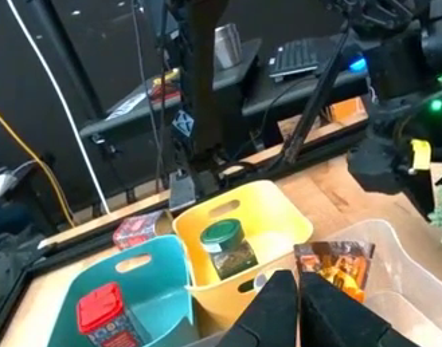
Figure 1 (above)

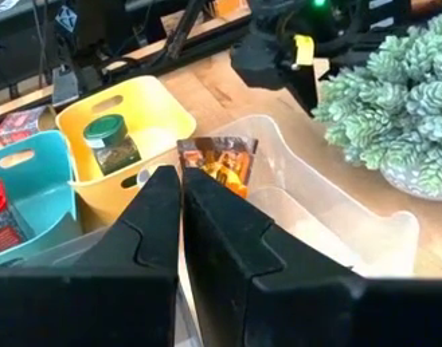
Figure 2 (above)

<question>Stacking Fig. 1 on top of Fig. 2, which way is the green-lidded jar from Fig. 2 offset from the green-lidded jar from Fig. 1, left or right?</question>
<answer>left</answer>
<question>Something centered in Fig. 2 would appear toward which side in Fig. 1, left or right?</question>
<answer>right</answer>
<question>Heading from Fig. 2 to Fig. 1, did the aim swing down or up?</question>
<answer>up</answer>
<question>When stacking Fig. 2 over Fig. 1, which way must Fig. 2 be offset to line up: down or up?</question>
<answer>down</answer>
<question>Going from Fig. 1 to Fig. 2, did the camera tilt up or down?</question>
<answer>down</answer>
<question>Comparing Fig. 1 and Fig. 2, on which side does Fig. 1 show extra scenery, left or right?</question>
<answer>left</answer>
